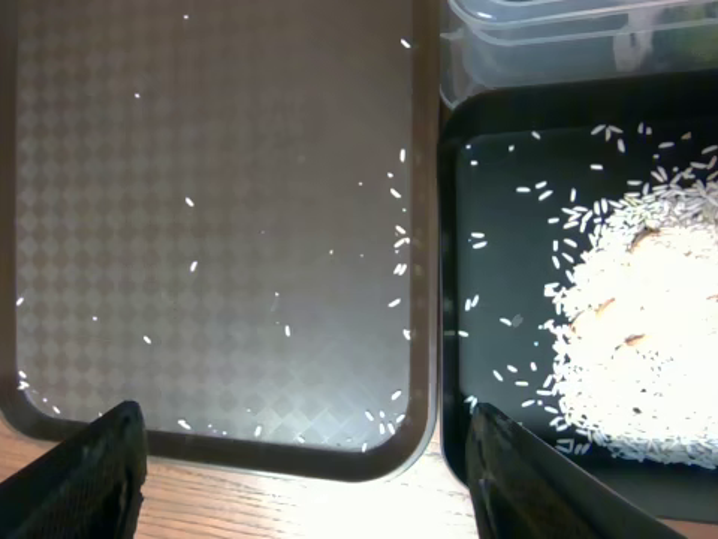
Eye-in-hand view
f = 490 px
The distance from the fingertips to the black tray located at 685,102 is 0.250 metres.
